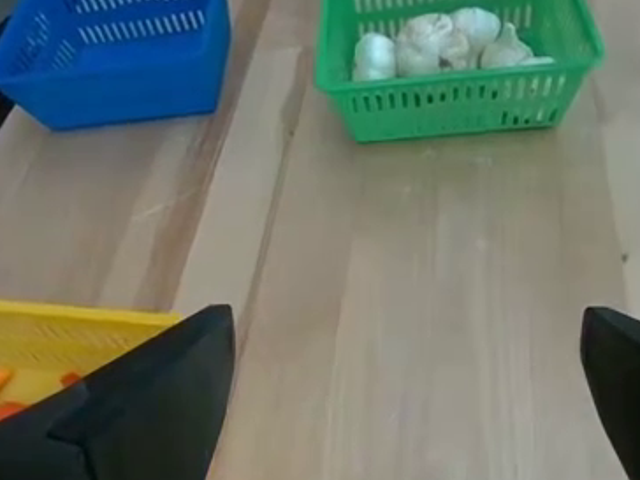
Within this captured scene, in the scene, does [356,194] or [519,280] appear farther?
[356,194]

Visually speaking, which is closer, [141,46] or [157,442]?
[157,442]

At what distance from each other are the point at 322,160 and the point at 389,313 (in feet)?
0.375

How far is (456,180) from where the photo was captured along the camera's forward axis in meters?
0.325

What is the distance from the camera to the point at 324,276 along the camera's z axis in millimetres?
307

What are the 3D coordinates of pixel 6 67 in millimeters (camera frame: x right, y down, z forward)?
(-209, -115, 390)

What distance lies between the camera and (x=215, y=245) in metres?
0.334

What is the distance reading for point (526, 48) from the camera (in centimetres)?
33.7

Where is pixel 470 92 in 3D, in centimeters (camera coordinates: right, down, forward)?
(8.2, -8.0, 30.4)

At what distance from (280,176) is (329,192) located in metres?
0.035

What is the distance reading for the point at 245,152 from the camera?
371 millimetres

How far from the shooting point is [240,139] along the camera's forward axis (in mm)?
378

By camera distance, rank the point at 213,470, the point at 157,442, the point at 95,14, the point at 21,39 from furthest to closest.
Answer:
the point at 95,14 > the point at 21,39 > the point at 213,470 > the point at 157,442

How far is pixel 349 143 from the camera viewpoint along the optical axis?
357mm

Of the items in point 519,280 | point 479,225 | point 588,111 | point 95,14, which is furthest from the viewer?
point 95,14

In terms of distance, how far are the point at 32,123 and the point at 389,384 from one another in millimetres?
332

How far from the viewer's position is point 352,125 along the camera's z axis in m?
0.335

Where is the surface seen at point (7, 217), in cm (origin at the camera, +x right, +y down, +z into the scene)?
(-20.2, -1.5, 38.0)

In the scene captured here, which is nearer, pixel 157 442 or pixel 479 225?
pixel 157 442

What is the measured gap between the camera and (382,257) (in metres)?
0.306

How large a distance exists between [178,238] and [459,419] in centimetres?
19.0

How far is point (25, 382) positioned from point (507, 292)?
25.1 cm

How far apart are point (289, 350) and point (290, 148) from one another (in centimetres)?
13.8
